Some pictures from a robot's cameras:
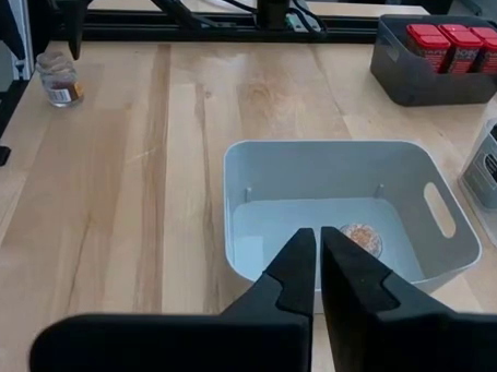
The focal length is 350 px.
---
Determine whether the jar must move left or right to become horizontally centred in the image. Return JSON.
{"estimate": "right"}
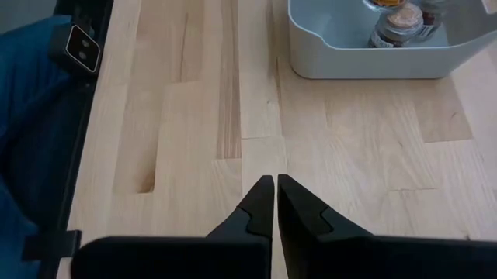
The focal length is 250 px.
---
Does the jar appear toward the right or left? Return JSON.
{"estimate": "right"}
